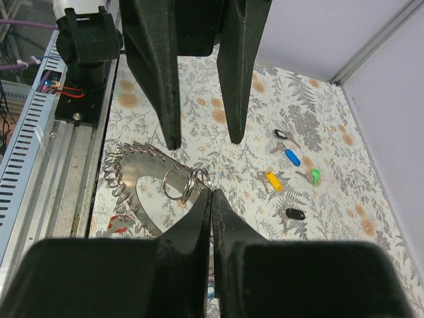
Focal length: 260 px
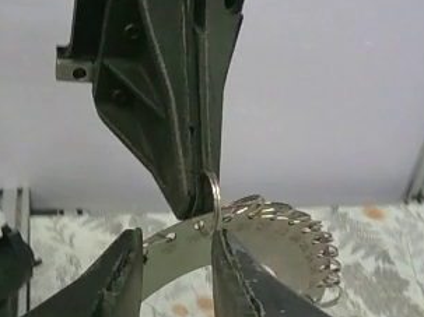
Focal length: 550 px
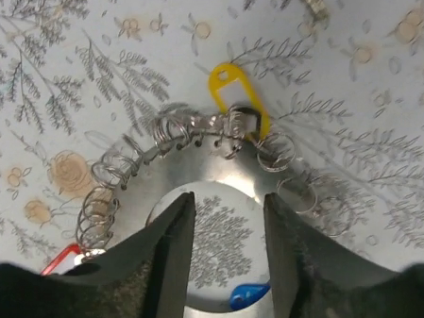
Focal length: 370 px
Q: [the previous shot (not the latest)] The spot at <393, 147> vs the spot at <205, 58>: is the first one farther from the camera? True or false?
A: True.
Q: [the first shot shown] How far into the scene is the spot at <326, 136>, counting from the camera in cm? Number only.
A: 71.5
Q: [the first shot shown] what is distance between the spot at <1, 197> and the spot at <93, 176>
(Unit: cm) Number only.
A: 12.1
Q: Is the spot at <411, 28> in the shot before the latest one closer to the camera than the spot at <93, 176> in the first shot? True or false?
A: False.
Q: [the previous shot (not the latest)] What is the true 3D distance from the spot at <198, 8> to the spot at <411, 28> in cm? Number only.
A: 78.6
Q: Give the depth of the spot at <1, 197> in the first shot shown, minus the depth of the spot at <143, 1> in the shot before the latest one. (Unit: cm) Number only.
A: 16.2
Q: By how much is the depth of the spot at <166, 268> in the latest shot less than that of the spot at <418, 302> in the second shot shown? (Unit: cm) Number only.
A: 69.7
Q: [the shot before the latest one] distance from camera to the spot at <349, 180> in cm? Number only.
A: 104.5
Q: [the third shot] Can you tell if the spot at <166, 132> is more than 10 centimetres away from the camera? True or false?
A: True.
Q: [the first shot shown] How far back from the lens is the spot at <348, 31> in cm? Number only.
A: 77.2
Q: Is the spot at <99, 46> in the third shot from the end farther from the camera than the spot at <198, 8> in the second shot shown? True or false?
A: True.
